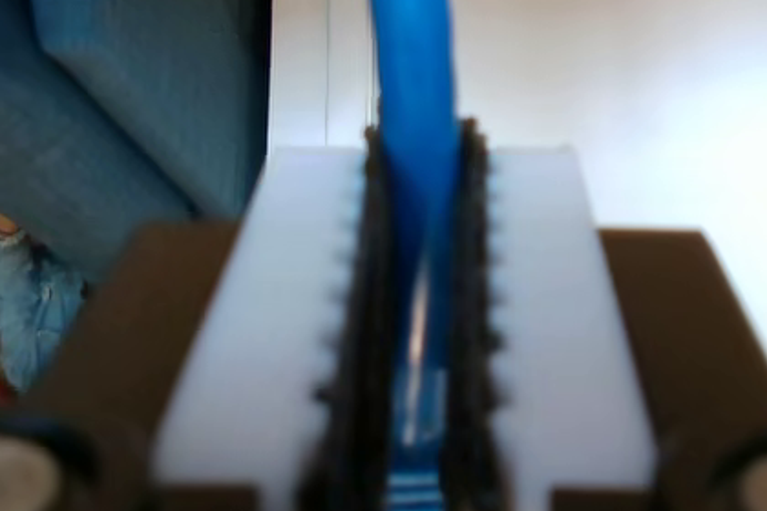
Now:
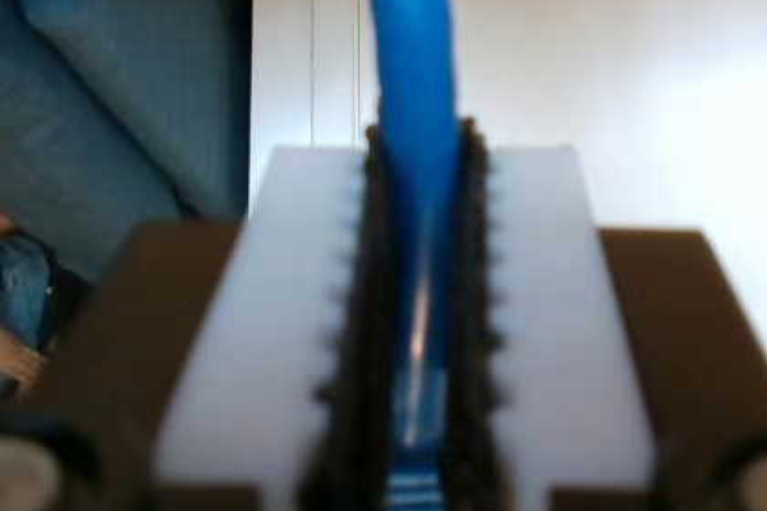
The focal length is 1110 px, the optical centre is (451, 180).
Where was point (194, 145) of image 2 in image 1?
[208, 164]
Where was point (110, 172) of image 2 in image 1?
[124, 190]
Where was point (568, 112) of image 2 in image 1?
[575, 132]
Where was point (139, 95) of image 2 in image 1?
[152, 117]
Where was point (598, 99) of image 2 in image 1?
[604, 120]
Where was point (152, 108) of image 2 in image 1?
[165, 129]
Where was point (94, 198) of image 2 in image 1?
[108, 215]
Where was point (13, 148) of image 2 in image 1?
[28, 168]
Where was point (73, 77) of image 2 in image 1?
[88, 101]
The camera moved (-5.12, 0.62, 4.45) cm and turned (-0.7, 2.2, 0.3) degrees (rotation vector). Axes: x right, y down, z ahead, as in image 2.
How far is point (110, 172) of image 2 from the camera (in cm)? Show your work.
Same point in image 1: (124, 190)
Lens distortion: small
With the camera's turn undone = (124, 190) rotated by (0.7, -2.2, -0.3) degrees = (77, 178)
Disparity in x = 77 - 110 = -33 px
Pixels from centre = 77 - 451 = -374 px
Depth = (focal length * move right - pixels from centre * move ahead) / disparity = (1110 * (-5.12) - (-374) * 4.45) / (-33) = (-5683.2 - (-1664.3)) / (-33) = -4018.9 / (-33) = 121.8 cm
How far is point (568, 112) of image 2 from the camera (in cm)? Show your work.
Same point in image 1: (575, 132)
Lens distortion: small
With the camera's turn undone = (575, 132) rotated by (0.7, -2.2, -0.3) degrees = (532, 118)
Disparity in x = 532 - 568 = -36 px
Pixels from centre = 532 - 451 = 81 px
Depth = (focal length * move right - pixels from centre * move ahead) / disparity = (1110 * (-5.12) - 81 * 4.45) / (-36) = (-5683.2 - 360.45) / (-36) = -6043.65 / (-36) = 167.9 cm
